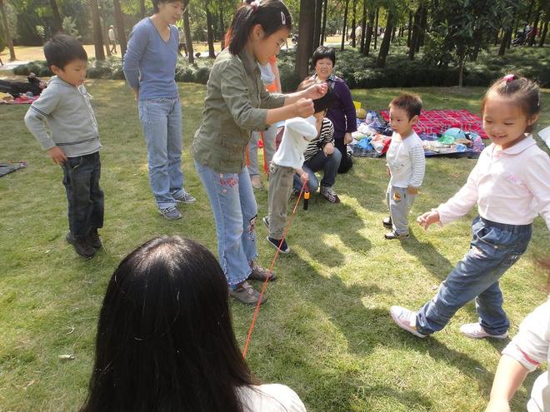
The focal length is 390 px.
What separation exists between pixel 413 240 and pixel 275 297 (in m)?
1.52

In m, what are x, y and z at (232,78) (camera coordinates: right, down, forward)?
(-0.22, -0.67, 2.04)

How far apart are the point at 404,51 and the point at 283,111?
16554 mm

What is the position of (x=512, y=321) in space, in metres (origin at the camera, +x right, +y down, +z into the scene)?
(1.59, 0.78, 2.58)

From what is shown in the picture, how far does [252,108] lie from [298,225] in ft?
6.72

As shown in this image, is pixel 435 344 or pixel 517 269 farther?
pixel 517 269

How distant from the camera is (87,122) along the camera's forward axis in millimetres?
2963

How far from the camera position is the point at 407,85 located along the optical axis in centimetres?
1141

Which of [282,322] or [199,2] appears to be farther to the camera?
[199,2]

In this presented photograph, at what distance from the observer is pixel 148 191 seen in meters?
4.61

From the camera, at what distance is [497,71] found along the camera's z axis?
12.0m

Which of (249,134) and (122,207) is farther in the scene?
(122,207)

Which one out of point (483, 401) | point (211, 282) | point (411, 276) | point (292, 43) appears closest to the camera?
point (211, 282)

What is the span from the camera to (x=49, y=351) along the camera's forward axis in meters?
2.36

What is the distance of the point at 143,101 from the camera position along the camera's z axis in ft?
11.9

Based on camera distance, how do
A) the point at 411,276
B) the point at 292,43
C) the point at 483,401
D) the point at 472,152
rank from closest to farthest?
the point at 483,401 → the point at 411,276 → the point at 472,152 → the point at 292,43

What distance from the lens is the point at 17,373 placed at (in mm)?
2215

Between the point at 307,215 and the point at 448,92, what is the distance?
27.1ft

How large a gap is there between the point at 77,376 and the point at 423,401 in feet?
6.27

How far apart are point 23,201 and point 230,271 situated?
10.0 feet

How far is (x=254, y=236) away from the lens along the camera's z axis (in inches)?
114

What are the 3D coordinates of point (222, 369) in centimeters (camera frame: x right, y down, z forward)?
(-13, 39, 92)

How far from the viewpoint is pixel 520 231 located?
1.93 meters
